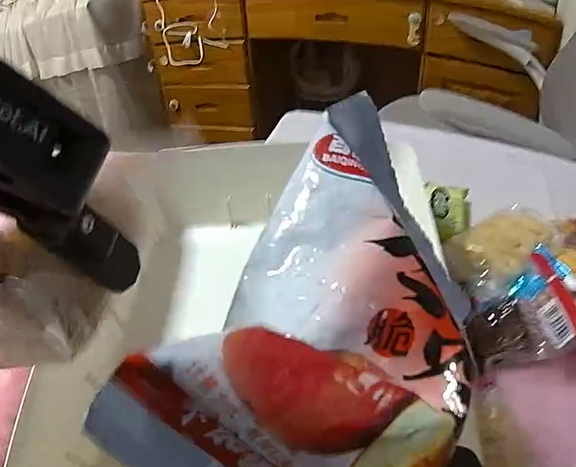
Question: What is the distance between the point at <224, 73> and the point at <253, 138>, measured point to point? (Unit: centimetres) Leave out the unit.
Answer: 25.2

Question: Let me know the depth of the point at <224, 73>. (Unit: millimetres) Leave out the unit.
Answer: 1263

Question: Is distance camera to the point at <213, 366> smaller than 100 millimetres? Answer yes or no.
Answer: Yes.

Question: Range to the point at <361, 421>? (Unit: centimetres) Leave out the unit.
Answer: 7.2

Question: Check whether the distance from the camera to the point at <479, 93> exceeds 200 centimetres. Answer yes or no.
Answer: No.

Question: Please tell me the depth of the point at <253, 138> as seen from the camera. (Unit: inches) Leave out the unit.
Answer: 55.7

